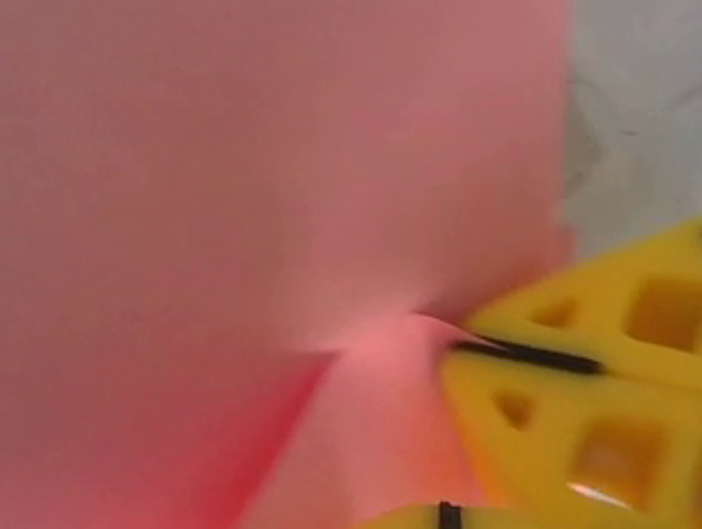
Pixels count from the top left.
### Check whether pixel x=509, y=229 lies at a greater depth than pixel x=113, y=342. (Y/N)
Y

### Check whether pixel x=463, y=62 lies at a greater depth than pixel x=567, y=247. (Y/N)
N

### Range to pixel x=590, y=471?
101 mm from the camera.

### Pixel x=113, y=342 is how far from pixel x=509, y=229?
Roughly 55 mm.

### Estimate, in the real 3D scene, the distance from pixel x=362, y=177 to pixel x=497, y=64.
Looks like 22 mm.

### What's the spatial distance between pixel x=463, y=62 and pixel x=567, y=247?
roughly 40 mm

